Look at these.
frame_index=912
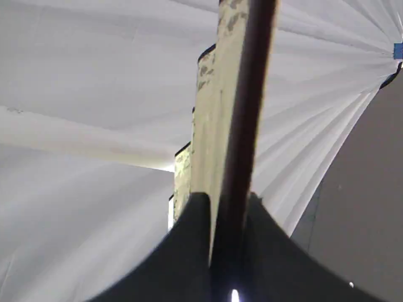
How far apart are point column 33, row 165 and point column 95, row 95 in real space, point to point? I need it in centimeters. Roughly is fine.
30 cm

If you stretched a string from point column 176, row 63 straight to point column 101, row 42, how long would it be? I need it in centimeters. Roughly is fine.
20 cm

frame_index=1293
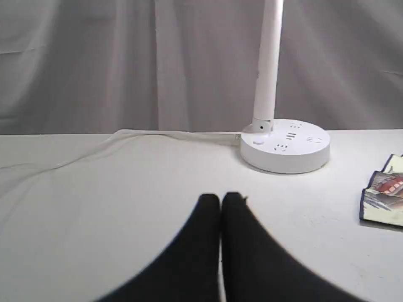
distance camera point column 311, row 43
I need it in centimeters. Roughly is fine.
138 cm

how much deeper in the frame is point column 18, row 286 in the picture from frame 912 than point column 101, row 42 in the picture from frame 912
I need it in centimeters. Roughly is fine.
26 cm

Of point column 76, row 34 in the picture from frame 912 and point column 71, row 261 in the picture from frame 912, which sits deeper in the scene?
point column 71, row 261 in the picture from frame 912

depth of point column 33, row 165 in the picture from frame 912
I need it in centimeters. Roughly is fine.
113 cm

